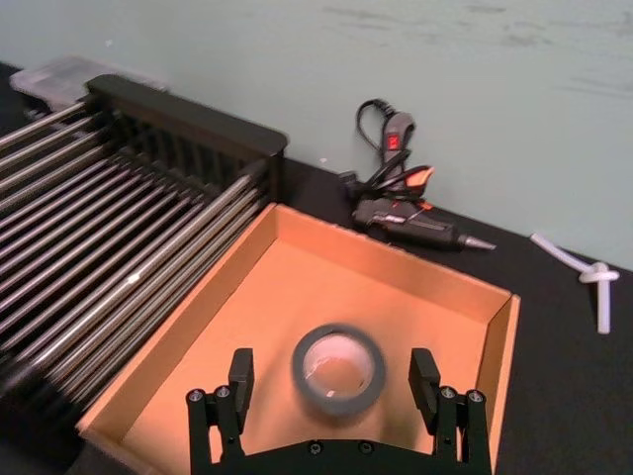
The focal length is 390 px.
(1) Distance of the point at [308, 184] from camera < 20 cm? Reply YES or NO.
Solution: NO.
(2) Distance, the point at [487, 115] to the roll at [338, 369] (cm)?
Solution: 22.9 cm.
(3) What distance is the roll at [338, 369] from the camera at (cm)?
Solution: 26.9 cm.
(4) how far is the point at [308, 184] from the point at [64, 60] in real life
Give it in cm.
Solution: 35.6 cm.
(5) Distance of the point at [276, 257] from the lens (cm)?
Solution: 33.7 cm.
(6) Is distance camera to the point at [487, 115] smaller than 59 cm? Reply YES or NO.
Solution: YES.
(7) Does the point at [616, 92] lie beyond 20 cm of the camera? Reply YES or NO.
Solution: YES.
